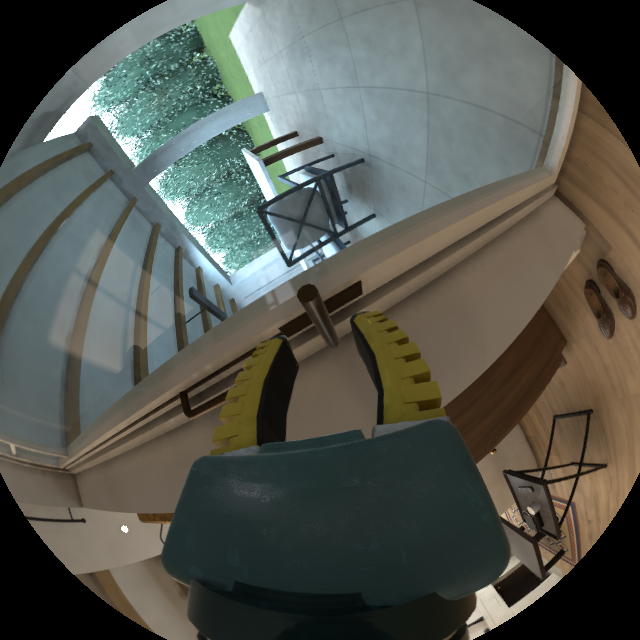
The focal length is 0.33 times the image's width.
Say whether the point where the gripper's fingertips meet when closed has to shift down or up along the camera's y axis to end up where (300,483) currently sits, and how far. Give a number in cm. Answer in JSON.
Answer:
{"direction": "down", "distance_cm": 1.8}

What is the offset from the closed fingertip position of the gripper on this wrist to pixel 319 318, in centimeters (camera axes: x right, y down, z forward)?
(-0.2, -1.9, 3.2)

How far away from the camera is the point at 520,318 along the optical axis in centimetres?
27.0

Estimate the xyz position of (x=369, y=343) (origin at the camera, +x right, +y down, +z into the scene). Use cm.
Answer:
(2.4, 1.2, 10.3)

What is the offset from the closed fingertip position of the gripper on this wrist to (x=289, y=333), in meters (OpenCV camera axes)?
(-0.042, 0.000, 0.139)

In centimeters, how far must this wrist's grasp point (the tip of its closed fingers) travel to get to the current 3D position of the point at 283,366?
3.0

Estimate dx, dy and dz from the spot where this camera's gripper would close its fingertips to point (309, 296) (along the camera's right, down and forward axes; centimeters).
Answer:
(-0.9, -3.4, 1.0)

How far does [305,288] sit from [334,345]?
0.099m

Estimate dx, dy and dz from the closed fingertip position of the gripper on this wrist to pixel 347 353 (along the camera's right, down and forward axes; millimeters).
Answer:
(41, 34, 188)

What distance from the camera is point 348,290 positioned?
264mm

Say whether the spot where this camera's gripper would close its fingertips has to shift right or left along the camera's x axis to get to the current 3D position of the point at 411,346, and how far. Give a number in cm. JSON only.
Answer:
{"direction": "right", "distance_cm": 3.7}

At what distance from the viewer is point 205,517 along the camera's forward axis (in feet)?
0.099

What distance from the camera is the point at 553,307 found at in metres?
0.607

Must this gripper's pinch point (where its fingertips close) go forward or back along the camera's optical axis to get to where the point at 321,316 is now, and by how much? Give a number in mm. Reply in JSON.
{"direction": "forward", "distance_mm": 31}

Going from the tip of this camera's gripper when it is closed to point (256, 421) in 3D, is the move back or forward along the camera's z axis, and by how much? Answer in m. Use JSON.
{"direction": "back", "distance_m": 0.063}

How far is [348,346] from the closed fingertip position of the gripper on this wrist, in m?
0.199

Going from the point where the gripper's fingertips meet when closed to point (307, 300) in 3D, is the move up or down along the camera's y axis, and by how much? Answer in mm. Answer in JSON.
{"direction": "up", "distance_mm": 31}

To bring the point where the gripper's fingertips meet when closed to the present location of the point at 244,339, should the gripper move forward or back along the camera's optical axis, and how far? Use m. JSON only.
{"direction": "forward", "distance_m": 0.113}
